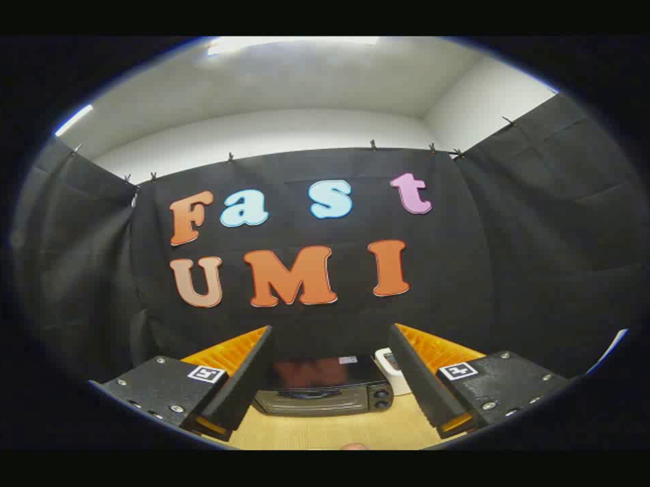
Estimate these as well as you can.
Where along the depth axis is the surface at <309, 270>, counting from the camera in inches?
approximately 37.0 in

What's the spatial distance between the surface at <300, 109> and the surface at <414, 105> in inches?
approximately 46.0 in

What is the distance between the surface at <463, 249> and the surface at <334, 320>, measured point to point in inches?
approximately 29.5 in

